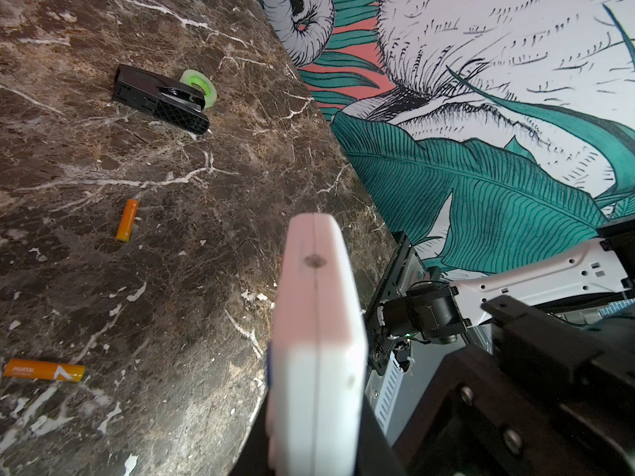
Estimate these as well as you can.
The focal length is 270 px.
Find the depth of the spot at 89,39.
The spot at 89,39 sits about 302 millimeters away.

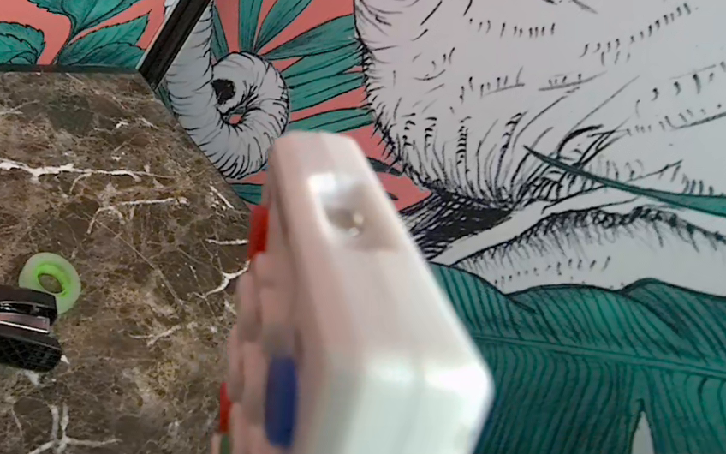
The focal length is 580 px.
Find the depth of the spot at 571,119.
The spot at 571,119 sits about 682 millimeters away.

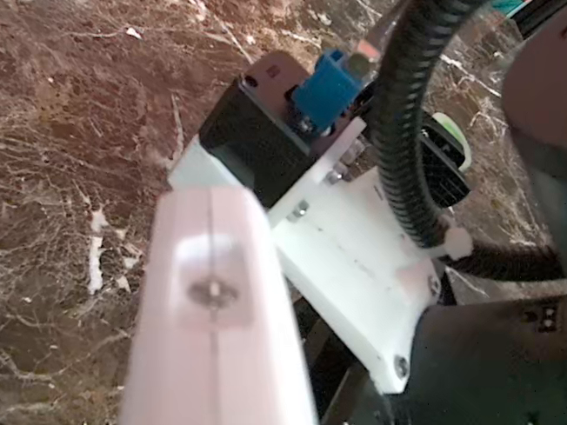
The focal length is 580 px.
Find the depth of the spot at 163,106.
The spot at 163,106 sits about 319 millimeters away.

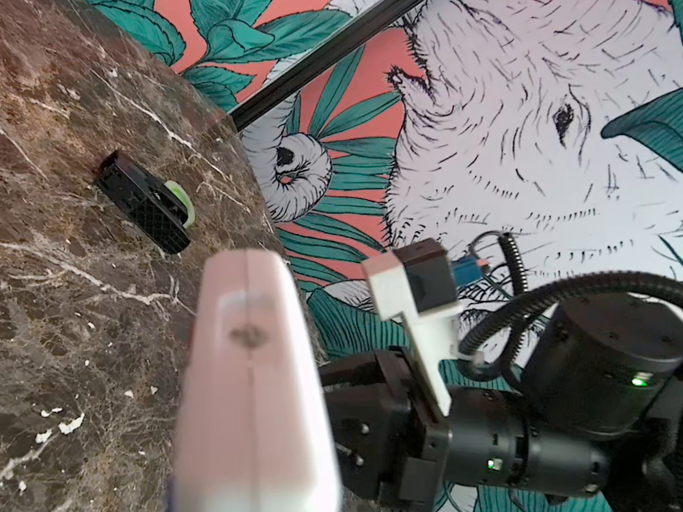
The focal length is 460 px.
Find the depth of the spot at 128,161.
The spot at 128,161 sits about 397 millimeters away.

